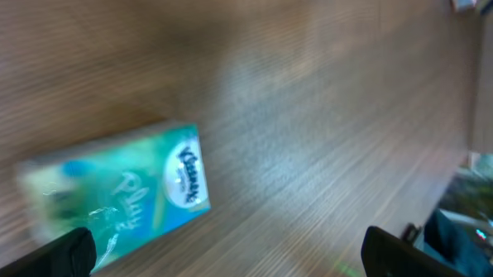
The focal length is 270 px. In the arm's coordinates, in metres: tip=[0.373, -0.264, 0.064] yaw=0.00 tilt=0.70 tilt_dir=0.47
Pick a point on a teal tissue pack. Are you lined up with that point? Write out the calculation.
Teal tissue pack: at (118, 186)
Spot straight below the gripper: (170, 202)
Error right in the image ≈ -0.024 m
Error up in the image ≈ 0.013 m
Image right, in the arm's axes = (cos(yaw), sin(yaw)) = (cos(0.00), sin(0.00)) = (1.000, 0.000)
Image up, in the arm's axes = (-sin(yaw), cos(yaw)) = (0.000, 1.000)
Move = error right · image right + error up · image up = -0.024 · (1.000, 0.000) + 0.013 · (0.000, 1.000) = (-0.024, 0.013) m
Goal = tip + move = (0.373, -0.264) + (-0.024, 0.013) = (0.349, -0.251) m
Distance to move = √((-0.024)² + 0.013²) = 0.027 m
Lined up (within 0.02 m)? 0.027 ≥ 0.02, so no
